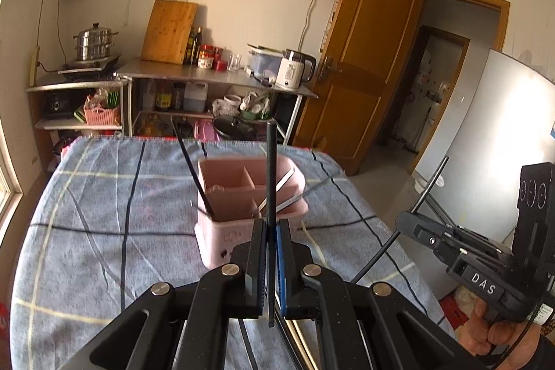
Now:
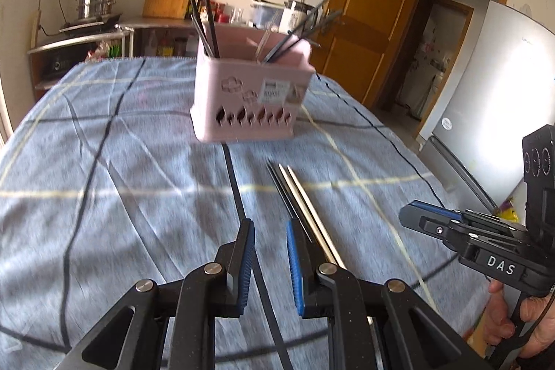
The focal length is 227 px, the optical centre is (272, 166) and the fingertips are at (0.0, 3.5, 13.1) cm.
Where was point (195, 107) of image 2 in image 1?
[199, 230]
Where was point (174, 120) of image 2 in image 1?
[182, 244]
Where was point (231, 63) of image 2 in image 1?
[229, 226]
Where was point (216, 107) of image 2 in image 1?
[219, 250]
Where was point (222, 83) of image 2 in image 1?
[224, 237]
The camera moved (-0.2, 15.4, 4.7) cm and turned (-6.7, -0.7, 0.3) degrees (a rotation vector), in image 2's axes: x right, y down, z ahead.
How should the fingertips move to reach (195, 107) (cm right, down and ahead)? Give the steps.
In image 1: (199, 230)
Lens distortion: too large to triangulate
Depth by eye ~ 31.0 cm
Right of the camera ~ -11.3 cm
Down from the camera ~ -8.7 cm
Offset = (right, down, depth) - fingertips = (-11.3, -8.7, 31.0) - (0.0, 3.5, 13.1) = (-11.3, -12.2, 17.9) cm
Would the fingertips close on that exact spot? no
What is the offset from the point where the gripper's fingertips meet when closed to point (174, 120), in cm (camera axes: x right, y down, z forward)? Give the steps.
In image 1: (182, 244)
Lens distortion: too large to triangulate
Depth by eye ~ 30.0 cm
Right of the camera ~ -14.1 cm
Down from the camera ~ -6.7 cm
Offset = (right, down, depth) - fingertips = (-14.1, -6.7, 30.0) - (0.0, 3.5, 13.1) = (-14.1, -10.2, 16.9) cm
Would the fingertips close on that exact spot? no
